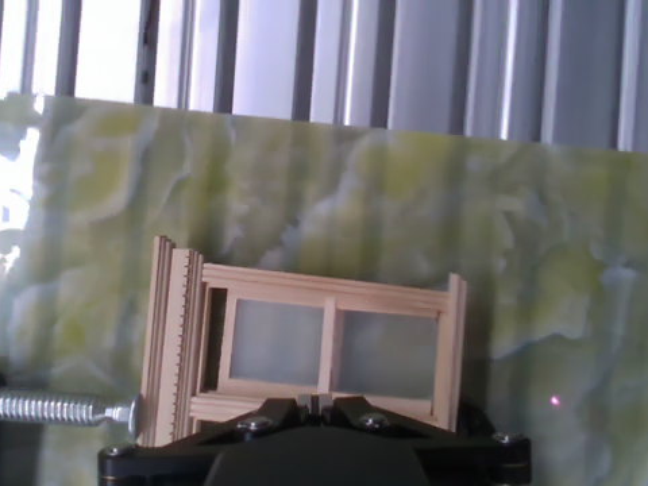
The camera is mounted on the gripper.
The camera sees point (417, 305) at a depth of 29.0 centimetres.
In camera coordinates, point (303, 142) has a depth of 30.7 centimetres.
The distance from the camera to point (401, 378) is 30.3 centimetres.
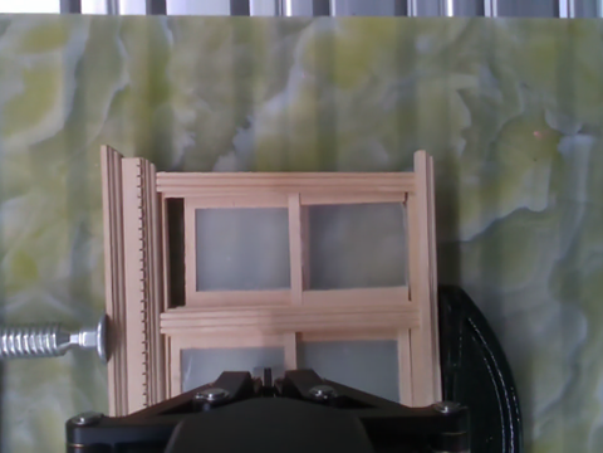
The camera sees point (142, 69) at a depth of 25.7 centimetres.
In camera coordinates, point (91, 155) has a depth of 25.6 centimetres.
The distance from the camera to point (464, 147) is 27.3 centimetres.
